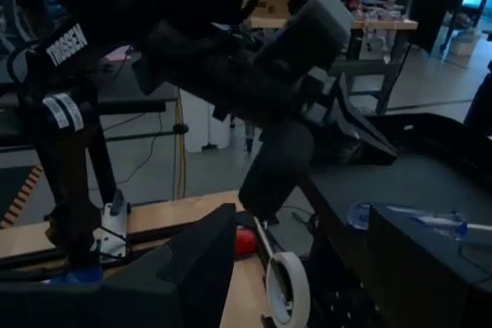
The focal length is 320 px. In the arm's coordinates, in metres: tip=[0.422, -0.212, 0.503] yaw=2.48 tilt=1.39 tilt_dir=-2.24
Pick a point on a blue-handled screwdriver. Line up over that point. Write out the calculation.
Blue-handled screwdriver: pixel (445, 225)
Going straight down, the gripper lands: below the image
Offset right in the image ≈ 0.147 m
Offset up in the image ≈ 0.122 m
Image right, in the arm's axes = (cos(yaw), sin(yaw)) = (cos(2.48), sin(2.48)) = (-0.789, 0.614)
Image up, in the arm's axes = (-sin(yaw), cos(yaw)) = (-0.614, -0.789)
Move = offset right · image right + offset up · image up = 0.147 · (-0.789, 0.614) + 0.122 · (-0.614, -0.789) = (-0.191, -0.006) m
New position = tip + move = (0.422, -0.212) + (-0.191, -0.006) = (0.231, -0.218) m
Length of the move = √((-0.191)² + (-0.006)²) = 0.191 m
Lined up to begin with (within 0.02 m)? 0.191 ≥ 0.02, so no
